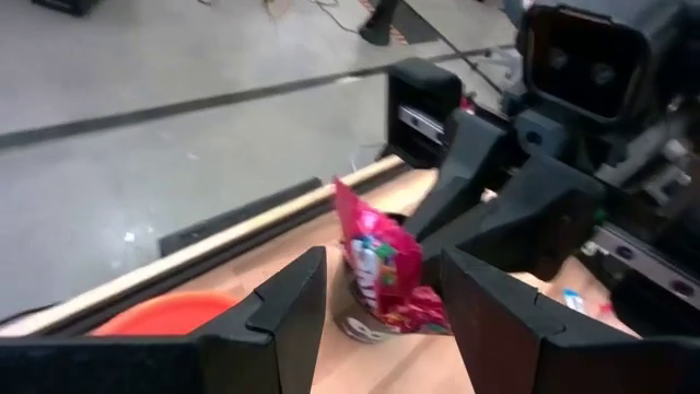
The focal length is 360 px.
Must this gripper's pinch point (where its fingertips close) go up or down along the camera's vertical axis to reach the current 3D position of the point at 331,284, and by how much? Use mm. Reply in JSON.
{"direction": "down", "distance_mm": 89}

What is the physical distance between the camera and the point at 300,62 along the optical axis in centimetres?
223.0

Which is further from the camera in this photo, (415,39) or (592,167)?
(415,39)

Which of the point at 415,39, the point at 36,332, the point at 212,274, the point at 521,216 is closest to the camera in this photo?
the point at 521,216

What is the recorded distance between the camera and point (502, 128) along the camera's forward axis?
6.38 inches

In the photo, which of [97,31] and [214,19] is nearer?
[97,31]

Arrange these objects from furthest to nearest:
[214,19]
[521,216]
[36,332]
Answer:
[214,19] → [36,332] → [521,216]

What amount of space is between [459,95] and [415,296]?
0.116 metres

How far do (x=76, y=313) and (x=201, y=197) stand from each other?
3.694ft

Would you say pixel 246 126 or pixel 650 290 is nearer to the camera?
pixel 650 290

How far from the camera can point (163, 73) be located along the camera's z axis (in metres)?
1.777

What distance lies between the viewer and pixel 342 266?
15.25 inches

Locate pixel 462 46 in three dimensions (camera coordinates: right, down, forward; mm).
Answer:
(1010, -1430, 3270)

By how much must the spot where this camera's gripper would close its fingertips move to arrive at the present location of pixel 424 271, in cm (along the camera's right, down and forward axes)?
(1.6, 0.7, 2.2)

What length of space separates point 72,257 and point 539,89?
140.8cm

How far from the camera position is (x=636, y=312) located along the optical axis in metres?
0.153

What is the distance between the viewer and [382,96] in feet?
7.578

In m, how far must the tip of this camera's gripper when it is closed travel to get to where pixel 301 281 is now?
0.037

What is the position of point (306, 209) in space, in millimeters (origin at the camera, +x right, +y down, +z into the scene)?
(-69, 13, 530)

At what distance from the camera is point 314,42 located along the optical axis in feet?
7.980

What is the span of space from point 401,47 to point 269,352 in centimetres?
305.3

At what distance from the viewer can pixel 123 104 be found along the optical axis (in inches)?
62.27

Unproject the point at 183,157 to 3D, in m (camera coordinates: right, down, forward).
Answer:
(-0.730, -0.188, 1.516)

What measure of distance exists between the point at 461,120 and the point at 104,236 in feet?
4.562

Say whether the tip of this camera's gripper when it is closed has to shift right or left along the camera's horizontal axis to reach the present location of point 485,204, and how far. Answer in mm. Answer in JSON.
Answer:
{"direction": "right", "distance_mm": 43}

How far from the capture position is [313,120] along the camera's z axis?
1.942 meters

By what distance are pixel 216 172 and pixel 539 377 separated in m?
1.598
